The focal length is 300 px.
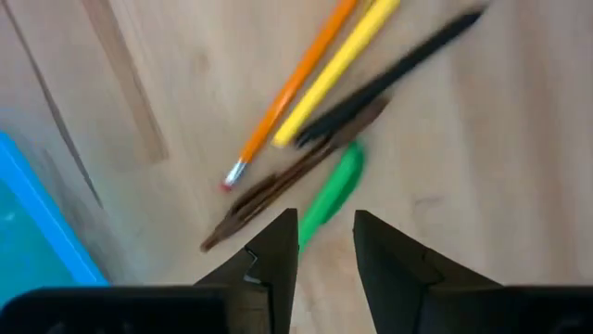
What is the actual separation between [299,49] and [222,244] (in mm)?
131

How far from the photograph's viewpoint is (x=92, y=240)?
174 millimetres

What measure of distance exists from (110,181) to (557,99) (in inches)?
12.27

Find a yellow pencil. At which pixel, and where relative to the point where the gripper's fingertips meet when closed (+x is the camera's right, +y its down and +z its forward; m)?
(338, 69), offset (0.014, -0.080, 0.073)

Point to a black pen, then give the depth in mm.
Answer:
(389,75), 195 mm

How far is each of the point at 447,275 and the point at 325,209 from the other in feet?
0.43

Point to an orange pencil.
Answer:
(288, 93)

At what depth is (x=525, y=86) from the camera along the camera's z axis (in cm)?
21.5

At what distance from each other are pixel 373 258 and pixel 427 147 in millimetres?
147

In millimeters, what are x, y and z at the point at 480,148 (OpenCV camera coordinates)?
(131, -15, 215)

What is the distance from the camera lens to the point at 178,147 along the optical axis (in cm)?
17.7

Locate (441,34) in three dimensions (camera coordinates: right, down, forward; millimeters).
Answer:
(94, -89, 197)

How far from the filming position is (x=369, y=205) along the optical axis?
20.6 centimetres

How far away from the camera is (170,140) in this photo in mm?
176

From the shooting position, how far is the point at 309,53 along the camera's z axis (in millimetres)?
180

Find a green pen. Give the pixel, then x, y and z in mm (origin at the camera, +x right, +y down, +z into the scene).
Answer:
(334, 186), at (23, 10, 191)

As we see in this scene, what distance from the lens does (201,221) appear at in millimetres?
185

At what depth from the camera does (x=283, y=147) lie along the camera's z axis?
18.8 centimetres
